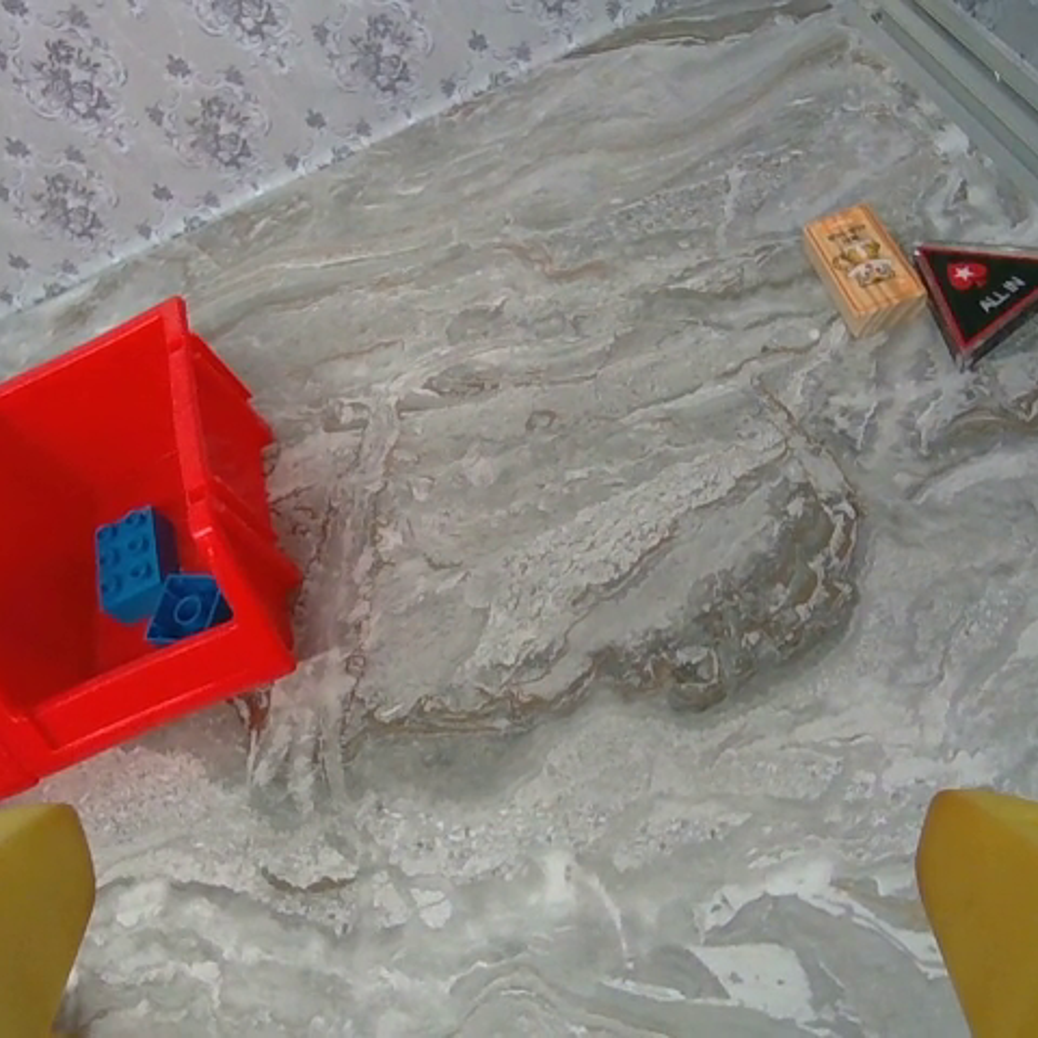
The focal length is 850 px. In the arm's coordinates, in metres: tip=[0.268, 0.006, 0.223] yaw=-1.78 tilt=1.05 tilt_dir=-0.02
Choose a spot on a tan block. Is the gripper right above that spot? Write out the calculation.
Tan block: pixel (861, 264)
Spot straight below the gripper: (725, 983)
Gap right in the picture ≈ 0.103 m
Gap up in the picture ≈ 0.262 m
Picture right, in the arm's axes = (cos(yaw), sin(yaw)) = (cos(-1.78), sin(-1.78)) = (-0.208, -0.978)
Picture up, in the arm's axes = (-sin(yaw), cos(yaw)) = (0.978, -0.208)
Move = gap right * picture right + gap up * picture up = 0.103 * (-0.208, -0.978) + 0.262 * (0.978, -0.208) = (0.235, -0.155) m
Goal = tip + move = (0.268, 0.006) + (0.235, -0.155) = (0.503, -0.149) m
Length of the move = sqrt(0.235^2 + (-0.155)^2) = 0.282 m
Lined up (within 0.02 m)? 0.282 >= 0.02, so no
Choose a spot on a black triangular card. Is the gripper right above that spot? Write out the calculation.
Black triangular card: pixel (993, 293)
Spot straight below the gripper: (725, 983)
Gap right in the picture ≈ 0.146 m
Gap up in the picture ≈ 0.236 m
Picture right, in the arm's axes = (cos(yaw), sin(yaw)) = (cos(-1.78), sin(-1.78)) = (-0.208, -0.978)
Picture up, in the arm's axes = (-sin(yaw), cos(yaw)) = (0.978, -0.208)
Move = gap right * picture right + gap up * picture up = 0.146 * (-0.208, -0.978) + 0.236 * (0.978, -0.208) = (0.200, -0.192) m
Goal = tip + move = (0.268, 0.006) + (0.200, -0.192) = (0.468, -0.186) m
Length of the move = sqrt(0.200^2 + (-0.192)^2) = 0.277 m
Lined up (within 0.02 m)? 0.277 >= 0.02, so no
